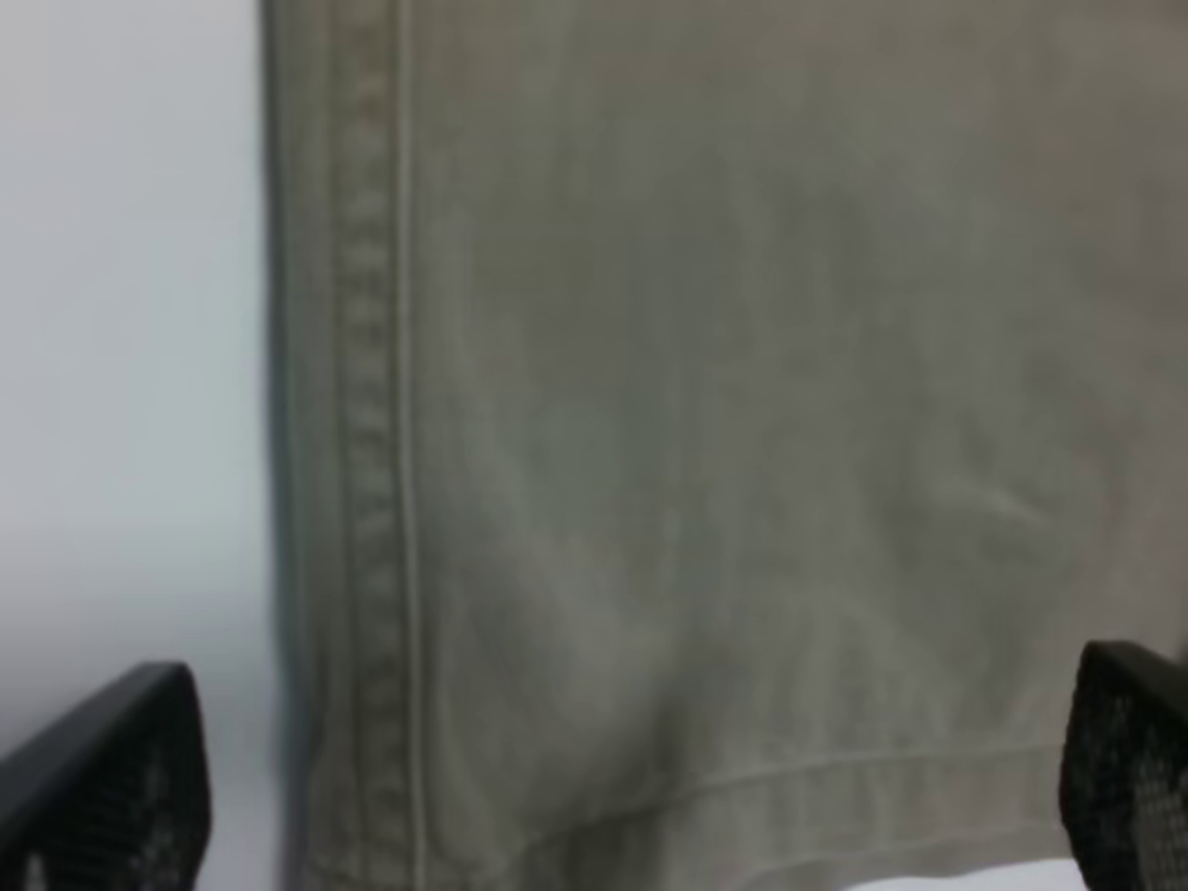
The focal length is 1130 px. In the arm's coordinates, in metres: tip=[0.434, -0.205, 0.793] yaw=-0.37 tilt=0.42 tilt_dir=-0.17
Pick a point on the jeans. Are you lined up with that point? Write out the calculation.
Jeans: at (706, 411)
Going straight down, the gripper lands at: (503, 594)
Offset right in the picture ~ 0.033 m
Offset up in the picture ~ 0.021 m
Picture right, in the arm's axes = (cos(yaw), sin(yaw)) = (cos(-0.37), sin(-0.37)) = (0.932, -0.362)
Picture up, in the arm's axes = (-sin(yaw), cos(yaw)) = (0.362, 0.932)
Move = offset right * picture right + offset up * picture up = 0.033 * (0.932, -0.362) + 0.021 * (0.362, 0.932) = (0.038, 0.008) m
New position = tip + move = (0.434, -0.205) + (0.038, 0.008) = (0.472, -0.197) m
Distance to move = sqrt(0.038**2 + 0.008**2) = 0.039 m
Lined up (within 0.02 m)? 0.039 >= 0.02, so no
